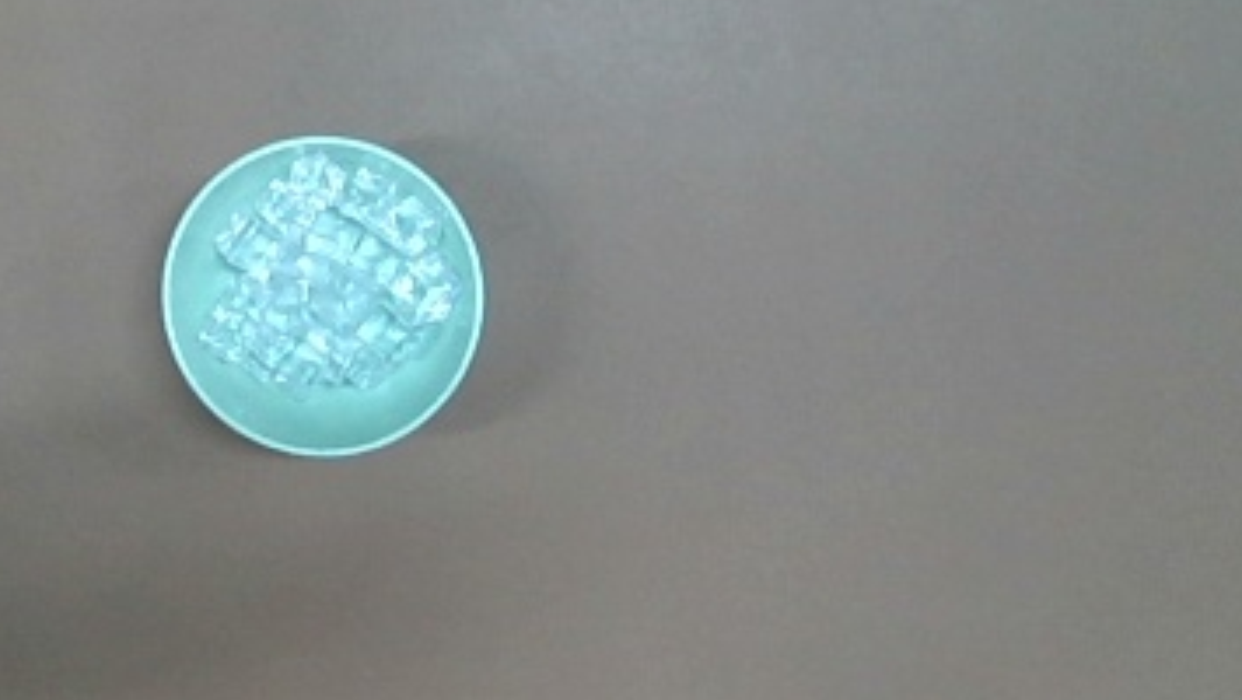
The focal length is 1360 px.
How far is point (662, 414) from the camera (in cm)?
62.9
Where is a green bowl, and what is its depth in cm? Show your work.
Pixel: (194, 344)
Edges: (162, 297), (488, 297)
Size in the image = 488 - 162 = 326 px
Physical size ≈ 13.9 cm
Depth = focal length × physical size / size in the image = 1360 × 13.9 / 326 = 58.0 cm
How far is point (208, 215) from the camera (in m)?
0.572
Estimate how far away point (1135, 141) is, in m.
0.612
